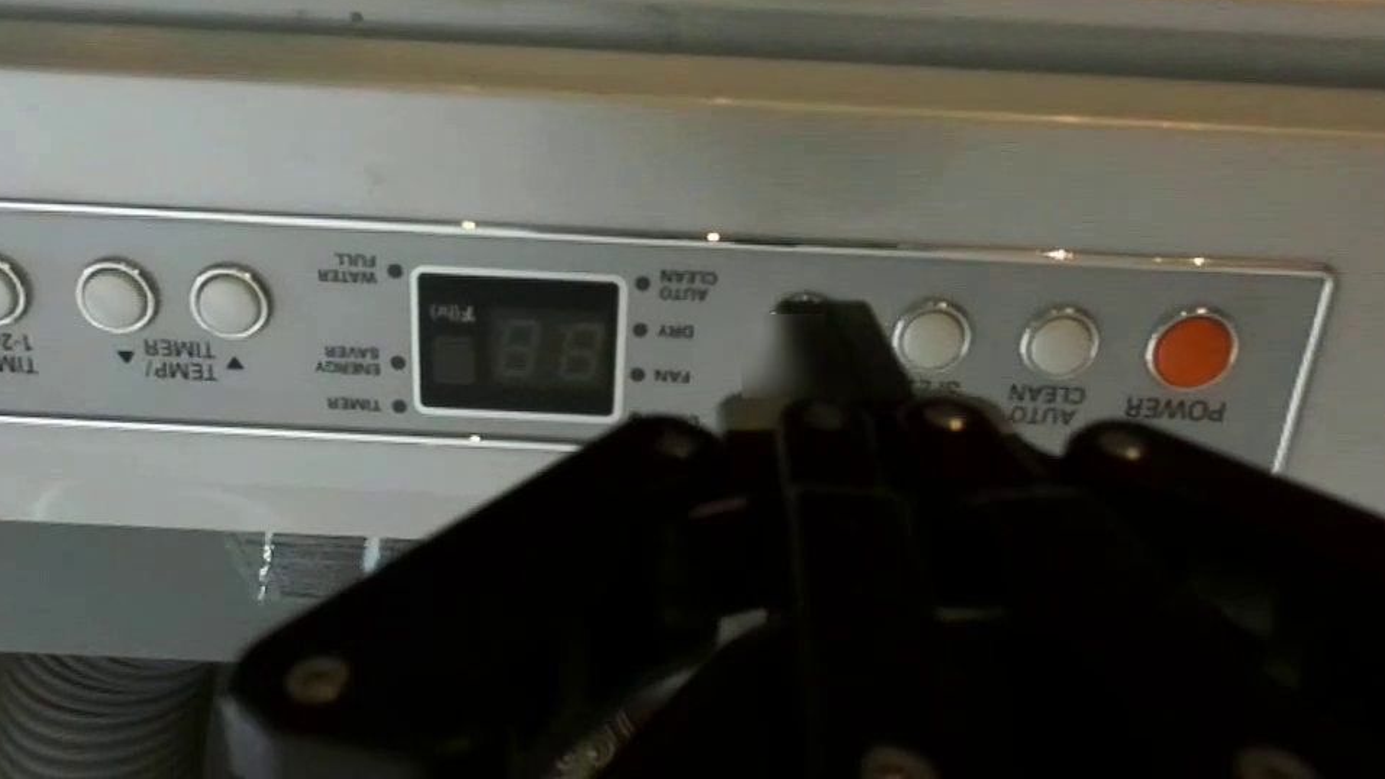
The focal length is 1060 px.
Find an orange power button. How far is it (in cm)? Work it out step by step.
Location: (1193, 351)
Edge pixels: (1161, 382), (1223, 320)
Apparent size = √((1223 − 1161)² + (382 − 320)²) = 88 px
Physical size ≈ 1.7 cm
Depth = focal length × physical size / apparent size = 1060 × 1.7 / 88 = 20.5 cm
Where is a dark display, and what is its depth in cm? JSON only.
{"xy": [516, 343], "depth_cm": 21.4}
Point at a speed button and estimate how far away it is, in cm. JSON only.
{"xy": [935, 335], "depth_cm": 21.3}
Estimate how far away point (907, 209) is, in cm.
20.4
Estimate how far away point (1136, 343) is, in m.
0.21
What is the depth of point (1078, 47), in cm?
20.5
